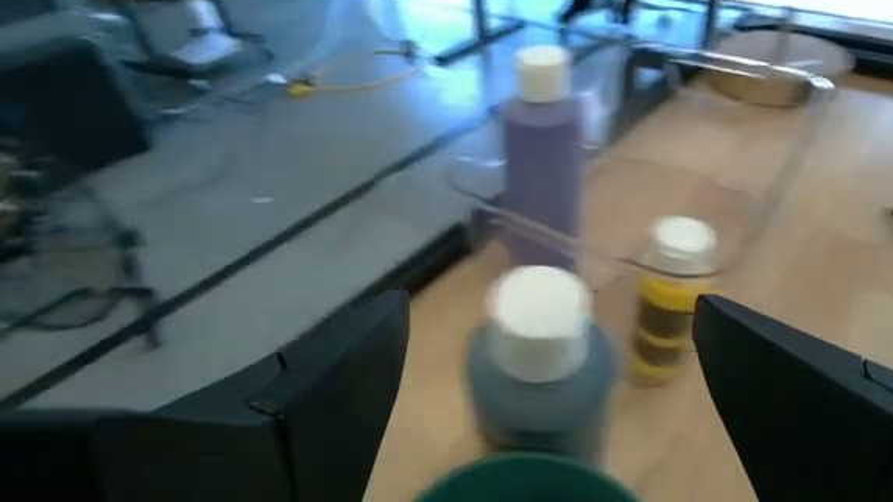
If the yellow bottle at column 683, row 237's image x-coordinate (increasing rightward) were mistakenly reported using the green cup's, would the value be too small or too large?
too small
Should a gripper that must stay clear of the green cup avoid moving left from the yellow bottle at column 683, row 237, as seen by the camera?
yes
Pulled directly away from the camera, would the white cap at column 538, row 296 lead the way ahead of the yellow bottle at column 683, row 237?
no
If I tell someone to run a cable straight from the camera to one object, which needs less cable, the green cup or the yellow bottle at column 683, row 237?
the green cup
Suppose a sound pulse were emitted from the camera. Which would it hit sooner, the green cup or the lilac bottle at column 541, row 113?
the green cup
